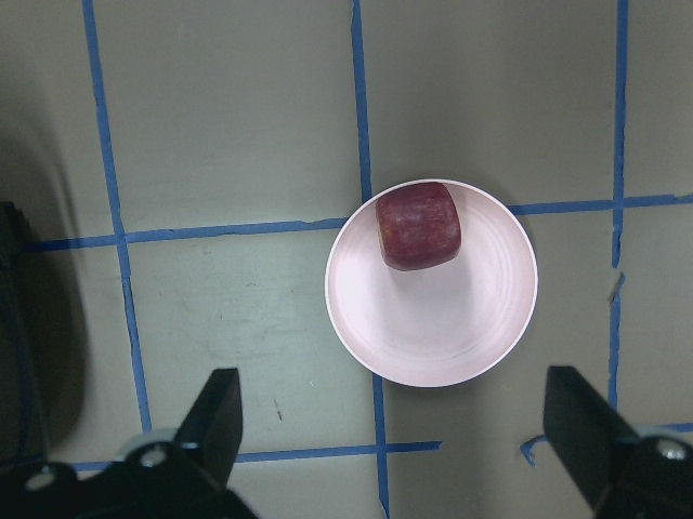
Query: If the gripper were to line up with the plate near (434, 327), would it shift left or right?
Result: right
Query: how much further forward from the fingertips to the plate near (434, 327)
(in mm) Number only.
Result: 327
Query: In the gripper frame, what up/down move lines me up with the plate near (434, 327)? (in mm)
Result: down 99
